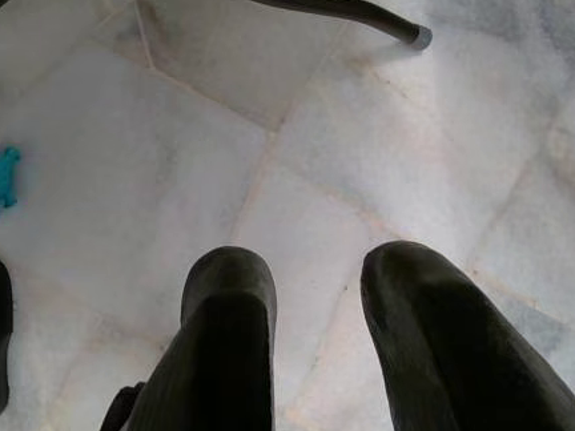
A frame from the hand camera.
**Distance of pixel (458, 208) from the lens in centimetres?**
66.4

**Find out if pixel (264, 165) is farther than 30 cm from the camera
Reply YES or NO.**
YES

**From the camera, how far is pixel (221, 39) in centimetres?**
65.3

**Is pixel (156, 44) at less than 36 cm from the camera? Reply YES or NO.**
NO

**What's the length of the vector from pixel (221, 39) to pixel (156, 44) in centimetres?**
7.9

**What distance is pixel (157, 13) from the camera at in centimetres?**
64.9

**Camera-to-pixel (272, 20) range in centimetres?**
65.8

